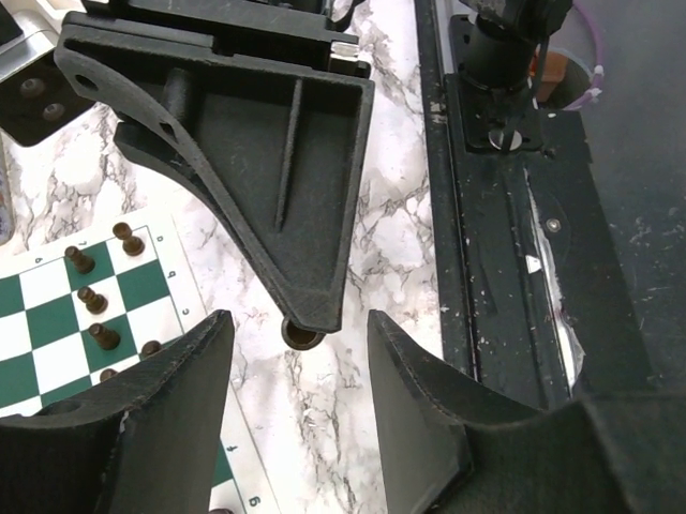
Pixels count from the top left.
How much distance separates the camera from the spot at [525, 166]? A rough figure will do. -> 434 millimeters
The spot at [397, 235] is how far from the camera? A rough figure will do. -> 400 millimeters
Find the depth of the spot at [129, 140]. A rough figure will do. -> 189 millimeters
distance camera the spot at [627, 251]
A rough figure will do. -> 392 millimeters
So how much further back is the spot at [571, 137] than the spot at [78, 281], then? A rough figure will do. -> 80 millimeters
